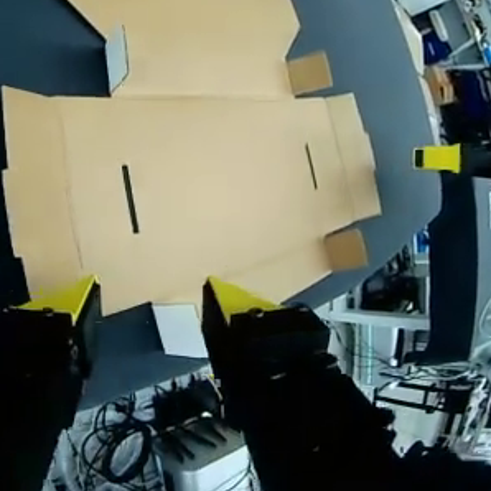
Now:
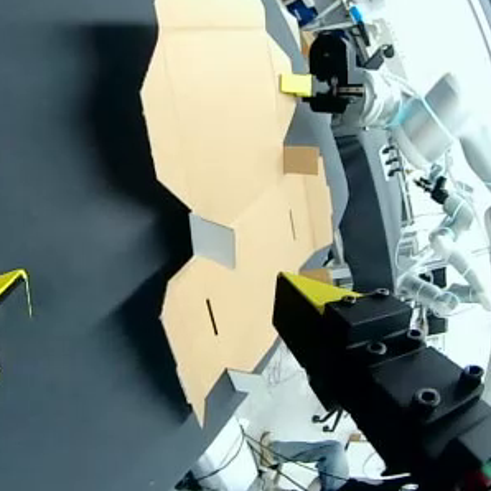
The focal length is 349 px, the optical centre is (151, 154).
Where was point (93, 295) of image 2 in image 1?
out of view
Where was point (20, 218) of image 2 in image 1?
out of view
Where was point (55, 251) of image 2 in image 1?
out of view
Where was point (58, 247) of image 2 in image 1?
out of view
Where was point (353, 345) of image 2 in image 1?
on the gripper
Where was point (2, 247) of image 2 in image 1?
out of view
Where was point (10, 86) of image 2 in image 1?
out of view
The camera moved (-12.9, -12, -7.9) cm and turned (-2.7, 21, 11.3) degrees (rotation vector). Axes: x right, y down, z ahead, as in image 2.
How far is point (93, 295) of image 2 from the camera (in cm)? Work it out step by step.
Match in image 1: out of view, so can't triangulate
Depth by eye ~ 22.3 cm
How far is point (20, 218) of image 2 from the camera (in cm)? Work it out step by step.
Match in image 1: out of view, so can't triangulate
Depth by eye ~ 20.4 cm
